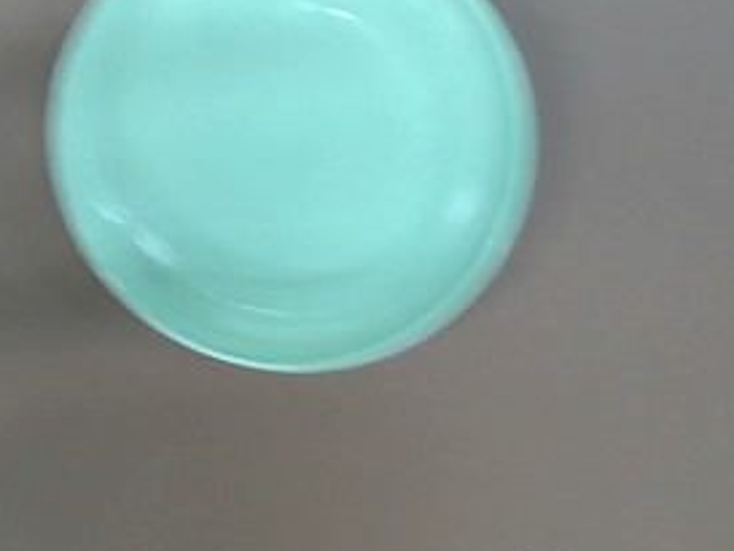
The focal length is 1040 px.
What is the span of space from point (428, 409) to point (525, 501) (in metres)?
0.066

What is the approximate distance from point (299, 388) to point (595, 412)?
138 mm

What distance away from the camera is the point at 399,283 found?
46.7 cm

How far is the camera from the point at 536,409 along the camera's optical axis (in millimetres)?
497

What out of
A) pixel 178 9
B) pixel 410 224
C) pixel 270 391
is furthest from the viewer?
pixel 270 391

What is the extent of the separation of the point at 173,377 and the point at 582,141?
0.709 ft

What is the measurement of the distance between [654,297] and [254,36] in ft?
0.697

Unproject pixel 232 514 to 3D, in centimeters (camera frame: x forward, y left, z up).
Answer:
(51.6, 6.7, -11.7)

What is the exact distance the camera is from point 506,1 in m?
0.437

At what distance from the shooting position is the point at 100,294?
47.9 centimetres

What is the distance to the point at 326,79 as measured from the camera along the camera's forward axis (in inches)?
17.51

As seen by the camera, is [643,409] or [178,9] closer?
[178,9]

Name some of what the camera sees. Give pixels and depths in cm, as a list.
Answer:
- mint plate [294,135]: 45.3 cm

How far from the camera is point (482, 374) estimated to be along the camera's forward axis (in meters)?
0.491

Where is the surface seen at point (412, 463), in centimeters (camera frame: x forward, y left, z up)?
(50.6, -2.1, -8.9)

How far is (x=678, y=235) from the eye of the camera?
1.541ft

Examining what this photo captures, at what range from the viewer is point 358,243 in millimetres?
467

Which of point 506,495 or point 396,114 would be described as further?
point 506,495
